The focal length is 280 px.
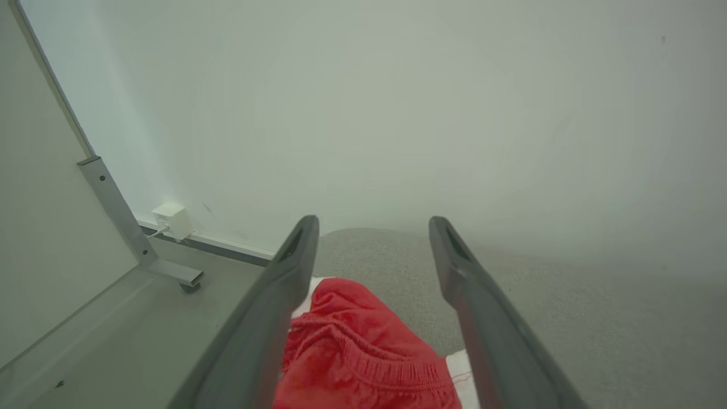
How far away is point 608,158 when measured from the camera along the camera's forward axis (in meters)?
0.384

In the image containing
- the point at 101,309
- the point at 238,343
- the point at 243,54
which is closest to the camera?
the point at 238,343

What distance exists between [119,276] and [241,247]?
1.005 feet

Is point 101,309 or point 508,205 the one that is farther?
point 101,309

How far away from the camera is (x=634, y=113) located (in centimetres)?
35.0

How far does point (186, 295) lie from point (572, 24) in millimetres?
997

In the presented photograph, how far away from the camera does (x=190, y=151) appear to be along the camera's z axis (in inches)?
27.05

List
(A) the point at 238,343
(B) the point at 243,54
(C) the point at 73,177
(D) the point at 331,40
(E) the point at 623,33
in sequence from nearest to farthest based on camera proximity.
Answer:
1. (A) the point at 238,343
2. (E) the point at 623,33
3. (D) the point at 331,40
4. (B) the point at 243,54
5. (C) the point at 73,177

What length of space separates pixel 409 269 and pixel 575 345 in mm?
170

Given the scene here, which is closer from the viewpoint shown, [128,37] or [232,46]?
[232,46]

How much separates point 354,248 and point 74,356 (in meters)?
0.762

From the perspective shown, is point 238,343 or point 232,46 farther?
point 232,46

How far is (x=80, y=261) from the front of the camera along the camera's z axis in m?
0.601

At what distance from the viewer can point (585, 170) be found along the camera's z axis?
1.319 feet

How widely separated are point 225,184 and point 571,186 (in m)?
0.731

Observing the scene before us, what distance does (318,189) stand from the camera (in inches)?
23.51

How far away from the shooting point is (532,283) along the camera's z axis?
297 millimetres

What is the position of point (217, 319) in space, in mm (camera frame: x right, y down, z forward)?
(-374, 265, 689)

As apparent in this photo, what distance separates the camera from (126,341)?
2.102 ft

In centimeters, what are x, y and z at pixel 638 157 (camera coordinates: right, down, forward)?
(38.8, -8.3, 37.0)

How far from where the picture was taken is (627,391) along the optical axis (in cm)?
19.2

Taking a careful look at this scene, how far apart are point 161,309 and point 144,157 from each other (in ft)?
1.413

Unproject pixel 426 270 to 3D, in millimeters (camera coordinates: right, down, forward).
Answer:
(74, 65, 325)
